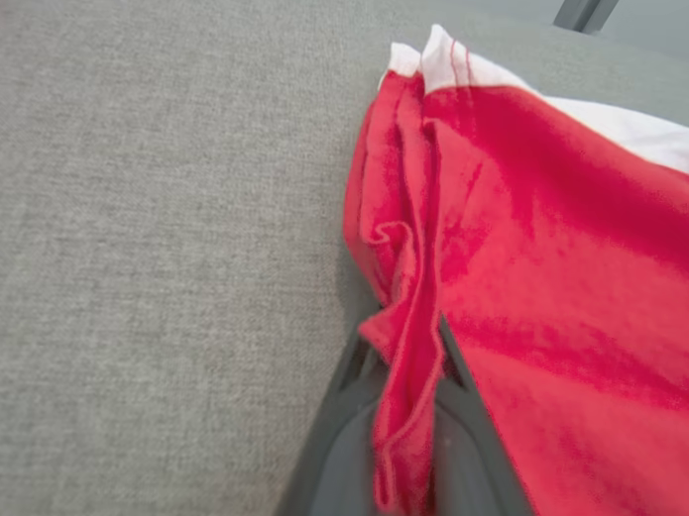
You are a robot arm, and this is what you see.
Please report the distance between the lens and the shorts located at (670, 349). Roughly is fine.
12 centimetres
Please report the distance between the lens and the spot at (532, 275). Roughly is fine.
13 centimetres
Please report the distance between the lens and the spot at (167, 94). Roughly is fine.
17 centimetres
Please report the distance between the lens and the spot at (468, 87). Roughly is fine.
16 centimetres
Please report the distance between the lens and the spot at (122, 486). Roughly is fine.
10 centimetres
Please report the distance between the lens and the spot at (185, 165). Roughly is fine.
15 centimetres
